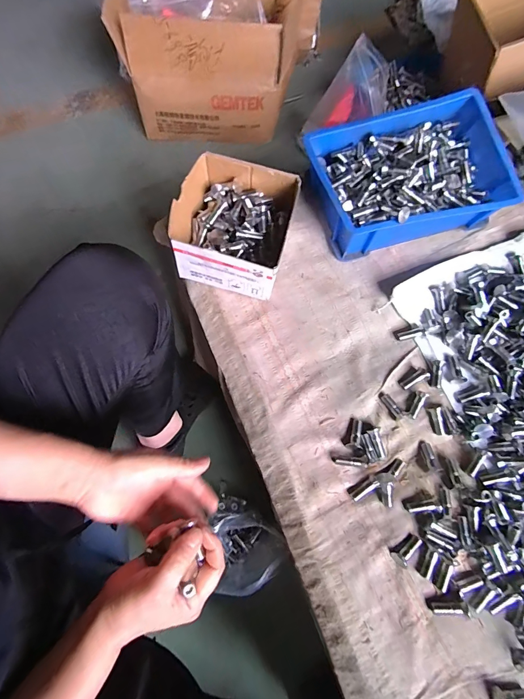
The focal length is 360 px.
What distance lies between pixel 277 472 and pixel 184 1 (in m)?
1.066

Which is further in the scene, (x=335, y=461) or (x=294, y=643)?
(x=294, y=643)

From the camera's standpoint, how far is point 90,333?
36.9cm

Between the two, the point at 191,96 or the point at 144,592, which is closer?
the point at 144,592

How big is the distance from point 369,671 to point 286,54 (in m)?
1.110

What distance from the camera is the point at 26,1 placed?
122.9 centimetres

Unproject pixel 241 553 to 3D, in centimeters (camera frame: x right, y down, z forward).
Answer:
(-3.6, 36.2, 63.6)

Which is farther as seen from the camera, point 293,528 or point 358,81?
point 358,81

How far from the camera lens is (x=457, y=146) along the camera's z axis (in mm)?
529

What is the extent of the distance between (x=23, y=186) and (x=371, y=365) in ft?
3.474

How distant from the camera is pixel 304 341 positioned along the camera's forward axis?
47.8 centimetres

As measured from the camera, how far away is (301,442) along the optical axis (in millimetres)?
428

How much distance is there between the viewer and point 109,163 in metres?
1.009

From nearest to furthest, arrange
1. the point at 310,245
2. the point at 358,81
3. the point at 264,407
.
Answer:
the point at 264,407 → the point at 310,245 → the point at 358,81

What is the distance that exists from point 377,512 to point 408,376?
0.561 ft

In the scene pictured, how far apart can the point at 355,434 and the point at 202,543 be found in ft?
0.683

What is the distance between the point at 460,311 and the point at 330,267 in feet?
0.624

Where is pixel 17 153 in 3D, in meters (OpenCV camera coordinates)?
(-0.693, -0.555, 1.015)

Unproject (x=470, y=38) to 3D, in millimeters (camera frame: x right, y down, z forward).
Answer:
(575, -856, 987)

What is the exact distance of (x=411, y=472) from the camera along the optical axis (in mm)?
434

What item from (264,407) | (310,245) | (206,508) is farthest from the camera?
(310,245)

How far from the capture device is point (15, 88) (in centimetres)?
108.7

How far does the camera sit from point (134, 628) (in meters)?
0.296
